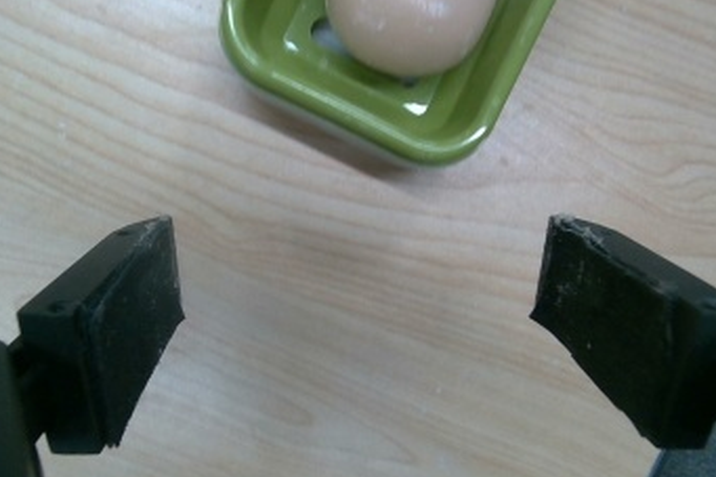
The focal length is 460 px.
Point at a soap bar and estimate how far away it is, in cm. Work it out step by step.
Position in the image: (410, 19)
Opposite edges: (332, 26), (483, 26)
Apparent span = 483 − 332 = 151 px
Physical span ≈ 4.7 cm
Depth = focal length × physical span ÷ apparent span = 460 × 4.7 ÷ 151 = 14.3 cm
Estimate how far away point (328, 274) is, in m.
0.183
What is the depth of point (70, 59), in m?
0.164
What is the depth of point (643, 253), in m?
0.078
